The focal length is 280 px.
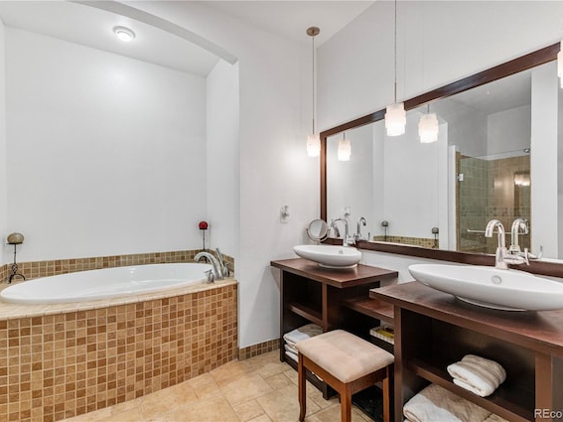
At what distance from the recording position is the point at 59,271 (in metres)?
2.62

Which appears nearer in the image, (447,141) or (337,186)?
(447,141)

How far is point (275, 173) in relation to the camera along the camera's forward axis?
101 inches

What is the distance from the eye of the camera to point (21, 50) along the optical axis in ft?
8.18

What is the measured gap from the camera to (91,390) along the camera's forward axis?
177cm

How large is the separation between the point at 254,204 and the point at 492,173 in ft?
5.50

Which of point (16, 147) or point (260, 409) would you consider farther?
point (16, 147)

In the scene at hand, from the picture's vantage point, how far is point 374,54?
2.18 m

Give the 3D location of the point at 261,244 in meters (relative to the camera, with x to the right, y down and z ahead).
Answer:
(-0.18, 0.30, 2.48)

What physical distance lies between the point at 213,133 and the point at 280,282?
185cm

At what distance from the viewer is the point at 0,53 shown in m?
2.31

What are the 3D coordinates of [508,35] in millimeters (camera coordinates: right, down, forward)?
(1191, -920, 1468)

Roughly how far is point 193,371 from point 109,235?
1654 millimetres

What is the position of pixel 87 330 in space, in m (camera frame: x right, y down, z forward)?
(-1.21, 0.75, 1.75)

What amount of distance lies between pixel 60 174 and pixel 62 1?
1.43m

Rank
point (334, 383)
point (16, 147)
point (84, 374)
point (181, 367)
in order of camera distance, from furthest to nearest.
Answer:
point (16, 147) → point (181, 367) → point (84, 374) → point (334, 383)

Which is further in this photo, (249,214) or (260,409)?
(249,214)

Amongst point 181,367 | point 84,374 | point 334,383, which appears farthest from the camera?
point 181,367

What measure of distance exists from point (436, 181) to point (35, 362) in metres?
2.73

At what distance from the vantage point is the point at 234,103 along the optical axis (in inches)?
97.9

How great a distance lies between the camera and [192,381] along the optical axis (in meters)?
2.08

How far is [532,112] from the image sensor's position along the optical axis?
56.2 inches

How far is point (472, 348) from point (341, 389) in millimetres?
744
